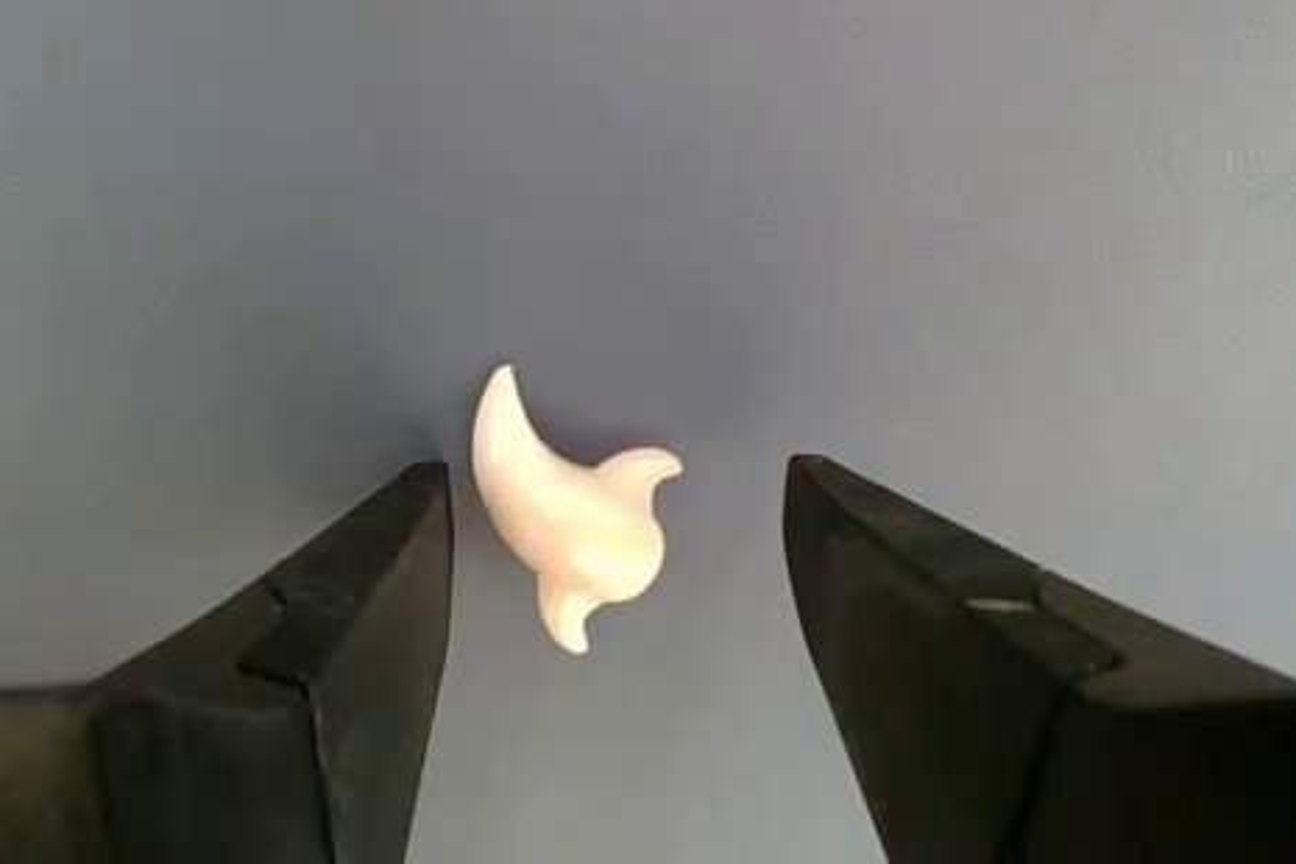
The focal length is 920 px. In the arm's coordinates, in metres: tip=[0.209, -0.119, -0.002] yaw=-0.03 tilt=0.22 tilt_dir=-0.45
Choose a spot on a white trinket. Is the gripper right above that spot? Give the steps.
White trinket: pixel (569, 530)
Where the gripper would land: (618, 516)
Gap right in the picture ≈ -0.006 m
Gap up in the picture ≈ -0.001 m
Picture right, in the arm's axes = (cos(yaw), sin(yaw)) = (cos(-0.03), sin(-0.03)) = (1.000, -0.030)
Picture up, in the arm's axes = (-sin(yaw), cos(yaw)) = (0.030, 1.000)
Move = gap right × picture right + gap up × picture up = -0.006 × (1.000, -0.030) + (-0.001) × (0.030, 1.000) = (-0.006, -0.001) m
Goal = tip + move = (0.209, -0.119) + (-0.006, -0.001) = (0.203, -0.120) m
Length of the move = √((-0.006)² + (-0.001)²) = 0.006 m
Lined up (within 0.02 m)? 0.006 < 0.02, so yes
